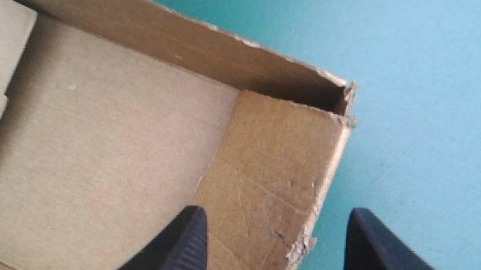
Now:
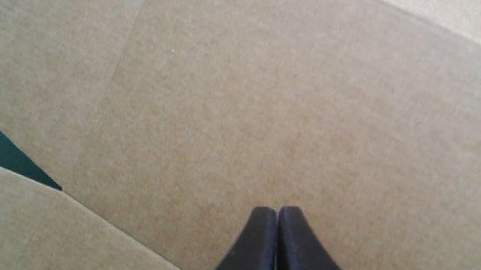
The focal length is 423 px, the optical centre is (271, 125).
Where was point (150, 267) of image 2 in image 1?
out of view
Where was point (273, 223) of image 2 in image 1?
on the gripper
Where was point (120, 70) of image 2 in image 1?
out of view
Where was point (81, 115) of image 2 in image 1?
out of view
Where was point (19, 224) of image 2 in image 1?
out of view
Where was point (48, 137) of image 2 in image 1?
out of view
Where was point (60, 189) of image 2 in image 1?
out of view
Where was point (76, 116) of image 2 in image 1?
out of view
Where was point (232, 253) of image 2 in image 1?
on the gripper
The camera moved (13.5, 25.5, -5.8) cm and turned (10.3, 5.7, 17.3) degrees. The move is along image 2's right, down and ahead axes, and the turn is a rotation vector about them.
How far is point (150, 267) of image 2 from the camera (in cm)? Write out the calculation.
In image 1: out of view, so can't triangulate
Depth by eye ≈ 25.0 cm
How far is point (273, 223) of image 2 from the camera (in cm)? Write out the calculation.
In image 1: it moves with the camera, so can't triangulate
Depth by eye ≈ 10.6 cm
